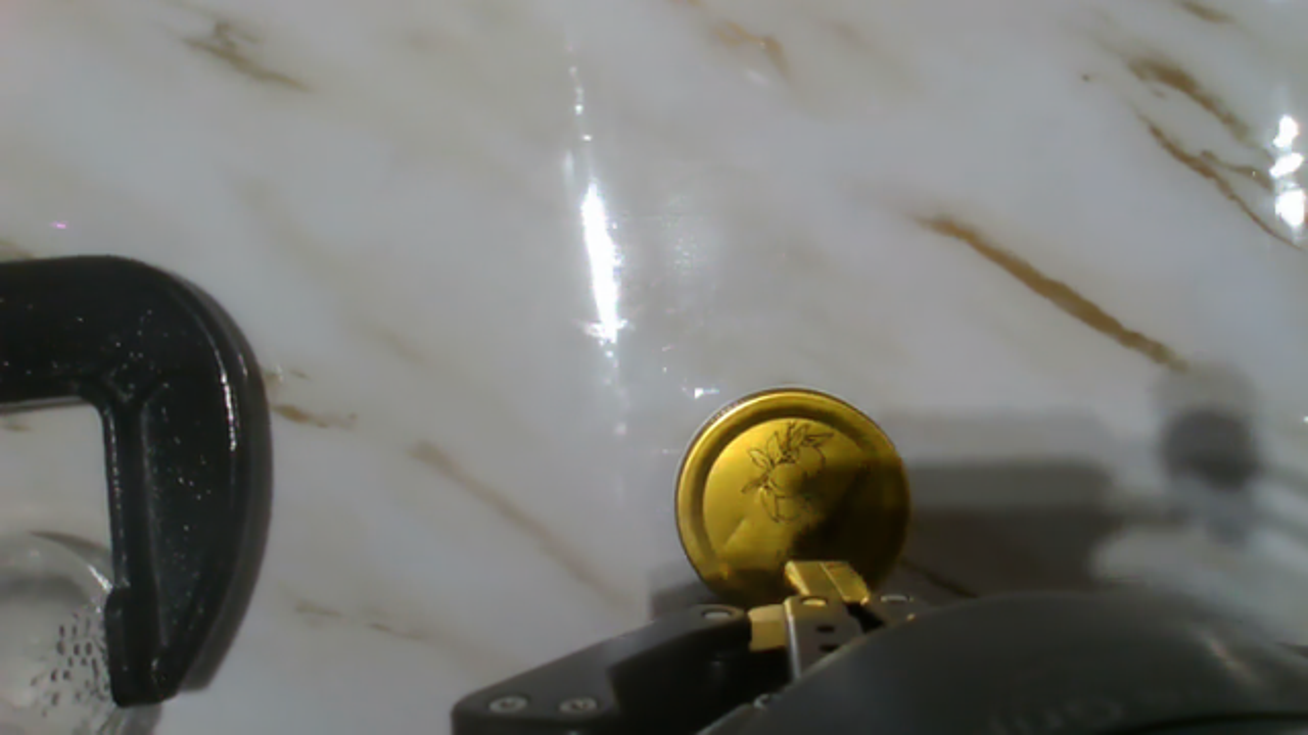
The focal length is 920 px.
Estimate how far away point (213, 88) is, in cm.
29.8
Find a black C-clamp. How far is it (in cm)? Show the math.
Pixel: (119, 339)
Edges: (79, 257), (228, 639)
Apparent span = sqrt((228 - 79)^2 + (639 - 257)^2) = 410 px
Physical span ≈ 12.9 cm
Depth = focal length * physical span / apparent span = 920 * 12.9 / 410 = 28.9 cm
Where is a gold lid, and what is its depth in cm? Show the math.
Pixel: (791, 482)
Edges: (678, 514), (903, 473)
Apparent span = sqrt((903 - 678)^2 + (514 - 473)^2) = 229 px
Physical span ≈ 6.9 cm
Depth = focal length * physical span / apparent span = 920 * 6.9 / 229 = 27.7 cm
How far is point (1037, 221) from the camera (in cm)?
28.7
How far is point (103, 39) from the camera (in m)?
0.30
